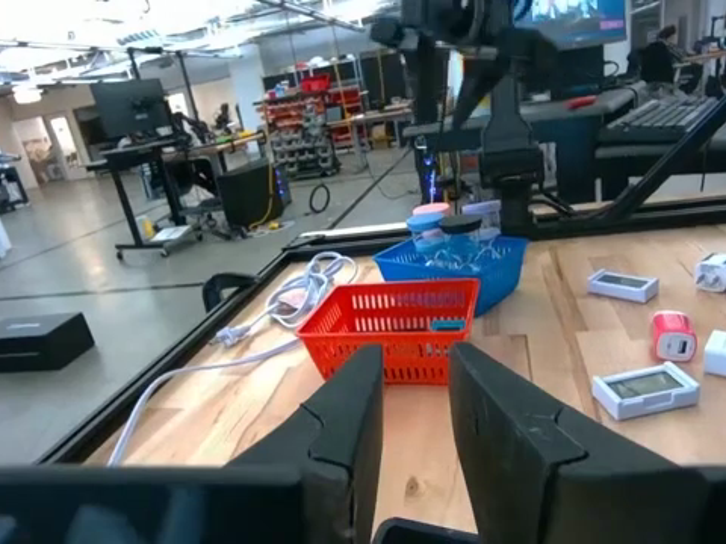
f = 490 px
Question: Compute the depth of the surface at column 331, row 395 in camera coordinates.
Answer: 7.8 cm

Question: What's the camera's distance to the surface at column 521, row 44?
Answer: 43.3 cm

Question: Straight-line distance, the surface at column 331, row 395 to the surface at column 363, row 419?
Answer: 1.0 cm

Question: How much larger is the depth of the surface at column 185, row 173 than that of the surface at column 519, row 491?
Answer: 447.2 cm

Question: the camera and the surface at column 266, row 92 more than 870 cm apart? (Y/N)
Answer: N

